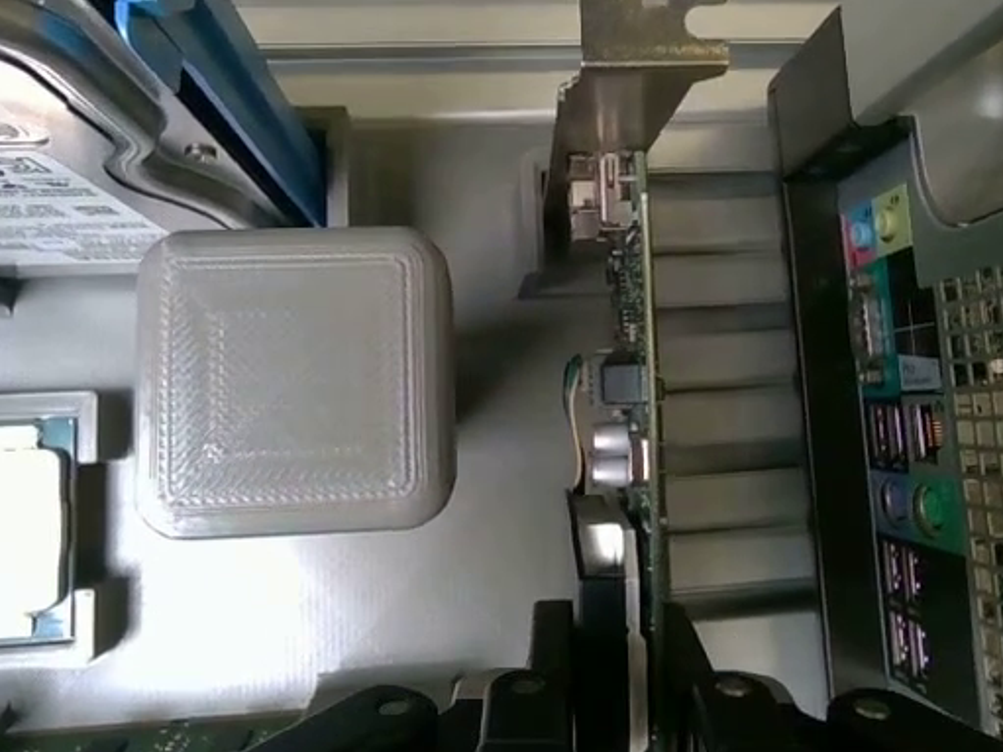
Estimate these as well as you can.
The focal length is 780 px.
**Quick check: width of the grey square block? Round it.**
about 3 centimeters

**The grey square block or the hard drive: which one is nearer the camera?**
the grey square block

